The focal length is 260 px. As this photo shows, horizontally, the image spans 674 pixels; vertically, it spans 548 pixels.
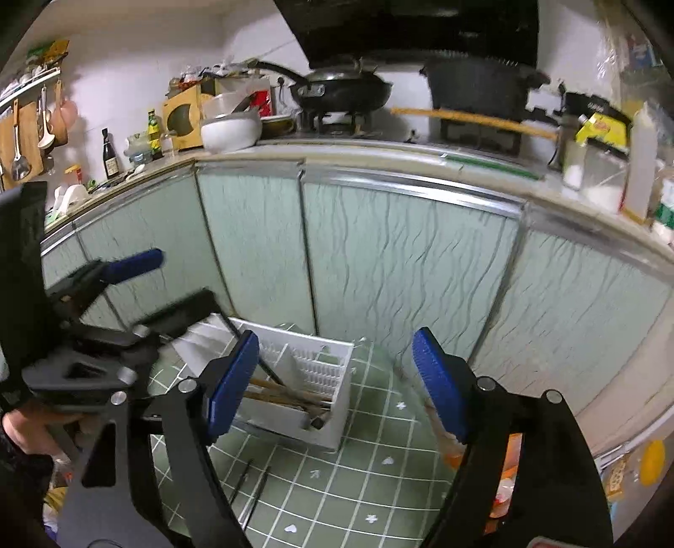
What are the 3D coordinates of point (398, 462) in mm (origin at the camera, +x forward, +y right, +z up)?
(296, 95, -285)

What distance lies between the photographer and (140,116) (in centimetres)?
81.8

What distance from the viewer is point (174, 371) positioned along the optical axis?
423 millimetres

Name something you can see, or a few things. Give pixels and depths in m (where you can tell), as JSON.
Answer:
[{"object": "green tiled mat", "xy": [358, 484], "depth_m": 0.271}, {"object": "white slotted utensil organizer", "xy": [332, 421]}]

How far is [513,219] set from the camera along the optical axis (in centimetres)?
34.3

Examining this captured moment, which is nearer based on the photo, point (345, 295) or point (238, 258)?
point (345, 295)

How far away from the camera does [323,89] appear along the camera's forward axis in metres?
0.564

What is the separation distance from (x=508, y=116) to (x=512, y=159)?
10.7cm

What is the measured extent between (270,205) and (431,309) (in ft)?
1.495

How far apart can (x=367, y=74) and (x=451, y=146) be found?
316 millimetres

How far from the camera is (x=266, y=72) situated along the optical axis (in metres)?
0.989

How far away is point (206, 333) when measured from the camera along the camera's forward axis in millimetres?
285

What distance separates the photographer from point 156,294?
2.367ft

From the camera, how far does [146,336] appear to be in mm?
94

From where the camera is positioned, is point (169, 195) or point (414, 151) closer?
point (414, 151)

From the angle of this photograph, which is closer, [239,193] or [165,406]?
[165,406]

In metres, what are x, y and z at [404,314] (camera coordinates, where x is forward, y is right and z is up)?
(0.575, 0.161, -0.104)

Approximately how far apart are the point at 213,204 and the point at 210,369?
79.9 cm
